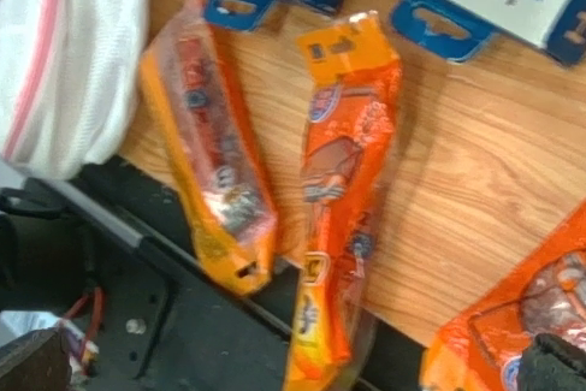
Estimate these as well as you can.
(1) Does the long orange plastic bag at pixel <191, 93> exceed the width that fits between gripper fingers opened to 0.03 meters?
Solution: yes
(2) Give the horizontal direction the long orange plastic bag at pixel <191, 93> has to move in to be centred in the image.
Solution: right
